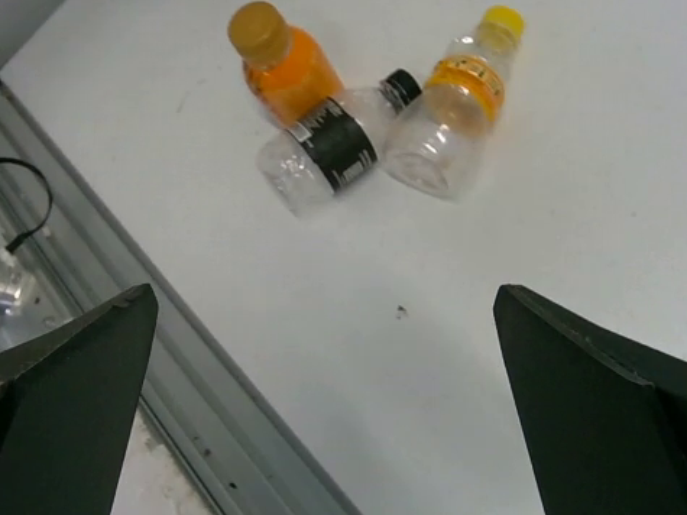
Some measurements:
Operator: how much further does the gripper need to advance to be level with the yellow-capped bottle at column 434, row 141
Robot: 21.2cm.
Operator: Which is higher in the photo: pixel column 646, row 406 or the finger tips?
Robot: The finger tips.
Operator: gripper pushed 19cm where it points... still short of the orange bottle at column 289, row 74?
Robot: Yes.
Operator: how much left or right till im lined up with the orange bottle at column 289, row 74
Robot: Left 2.5cm.
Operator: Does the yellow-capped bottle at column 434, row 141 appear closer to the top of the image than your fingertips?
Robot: Yes.
